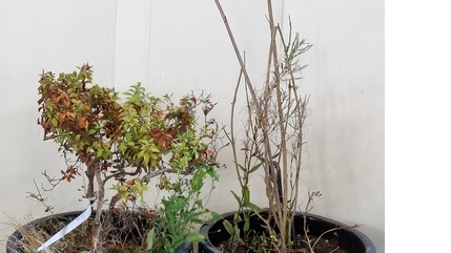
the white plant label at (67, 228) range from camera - 183 centimeters.
